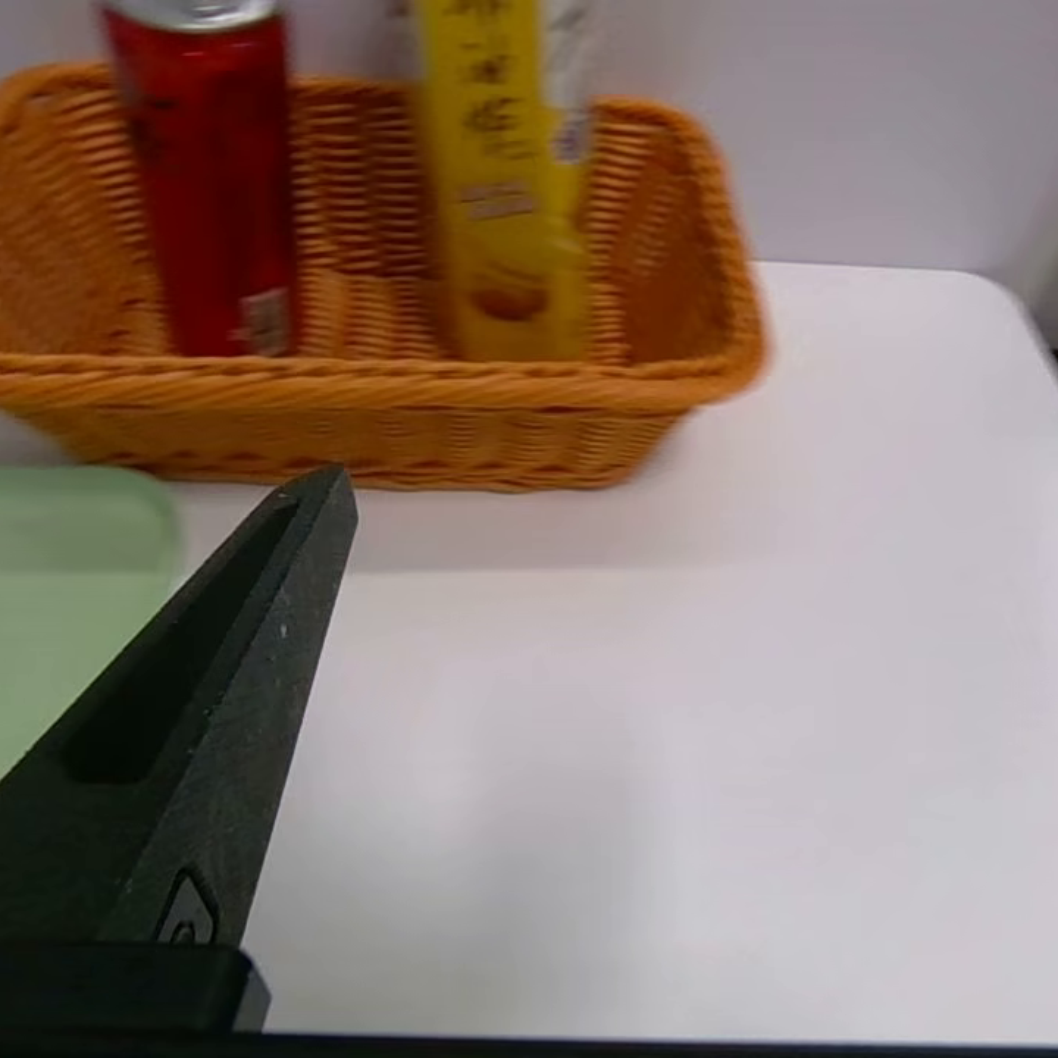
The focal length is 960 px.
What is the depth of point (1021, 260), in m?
0.574
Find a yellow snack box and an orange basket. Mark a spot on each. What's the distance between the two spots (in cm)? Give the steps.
Yellow snack box: pixel (498, 46), depth ≈ 32.0 cm
Orange basket: pixel (9, 313), depth ≈ 35.0 cm
Difference across the image ≈ 20.2 cm
Depth difference = 35.0 - 32.0 = 3.0 cm
Straight-line distance = √(difference across the image² + depth difference²) = √(20.2² + 3.0²) = 20.4 cm
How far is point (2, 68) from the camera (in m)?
0.406
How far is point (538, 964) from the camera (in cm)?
29.0
